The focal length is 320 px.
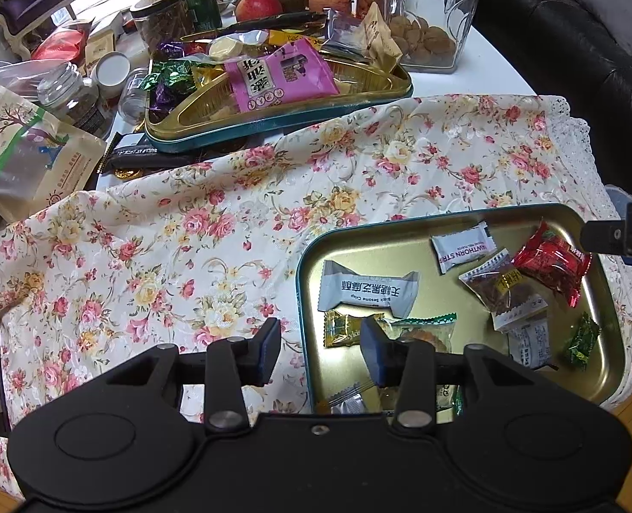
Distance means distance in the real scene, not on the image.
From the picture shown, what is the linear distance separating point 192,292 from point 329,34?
31.5 centimetres

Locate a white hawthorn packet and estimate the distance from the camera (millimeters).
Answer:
(462, 245), 268 millimeters

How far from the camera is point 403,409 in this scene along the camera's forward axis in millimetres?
64

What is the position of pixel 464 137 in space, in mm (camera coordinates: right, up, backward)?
(174, 138, -328)

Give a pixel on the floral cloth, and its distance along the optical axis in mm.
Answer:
(190, 245), 290 mm

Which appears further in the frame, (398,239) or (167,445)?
(398,239)

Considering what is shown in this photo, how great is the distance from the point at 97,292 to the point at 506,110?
0.511m

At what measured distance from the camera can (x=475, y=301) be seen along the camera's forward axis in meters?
0.256

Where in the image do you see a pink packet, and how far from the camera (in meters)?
[282,76], 0.287 meters

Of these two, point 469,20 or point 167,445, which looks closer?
point 167,445

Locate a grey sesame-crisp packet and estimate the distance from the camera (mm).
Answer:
[367,288], 246 mm

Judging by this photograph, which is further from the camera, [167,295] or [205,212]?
[205,212]

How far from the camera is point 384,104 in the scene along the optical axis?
1.022ft

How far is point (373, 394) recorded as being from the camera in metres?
0.230

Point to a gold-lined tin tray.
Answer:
[610,383]

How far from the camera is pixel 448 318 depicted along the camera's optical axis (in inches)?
9.75

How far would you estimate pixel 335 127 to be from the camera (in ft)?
0.936

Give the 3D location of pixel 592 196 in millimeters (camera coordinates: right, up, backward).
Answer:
(357, 75, -293)

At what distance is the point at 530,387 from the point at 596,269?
0.297 meters

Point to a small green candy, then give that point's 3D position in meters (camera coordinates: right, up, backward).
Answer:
[582,342], at (0.256, -0.085, -0.220)

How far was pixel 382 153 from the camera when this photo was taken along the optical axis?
321 millimetres

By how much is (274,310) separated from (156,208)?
15.5 cm

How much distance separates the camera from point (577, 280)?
0.226 meters
